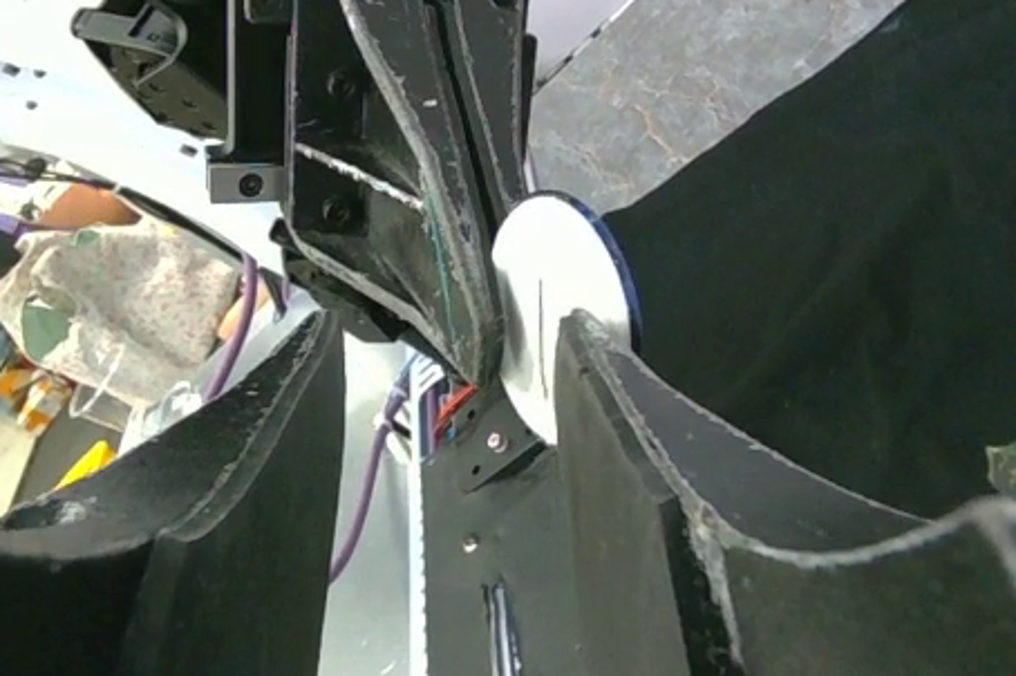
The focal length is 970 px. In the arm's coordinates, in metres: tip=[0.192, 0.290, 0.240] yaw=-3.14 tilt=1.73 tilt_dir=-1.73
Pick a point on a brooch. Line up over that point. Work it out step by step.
Brooch: pixel (560, 287)
Spot straight below the gripper: below the image
Gap right in the image ~ 0.014 m
Gap up in the image ~ 0.007 m
Image right, in the arm's axes = (cos(yaw), sin(yaw)) = (cos(-3.14), sin(-3.14)) = (-1.000, -0.002)
Image up, in the arm's axes = (-sin(yaw), cos(yaw)) = (0.002, -1.000)
Move = gap right * image right + gap up * image up = 0.014 * (-1.000, -0.002) + 0.007 * (0.002, -1.000) = (-0.014, -0.007) m
New position = tip + move = (0.192, 0.290) + (-0.014, -0.007) = (0.178, 0.283) m
Length of the move = sqrt((-0.014)**2 + (-0.007)**2) = 0.016 m
Lined up before moving (within 0.02 m)? 0.016 < 0.02, so yes
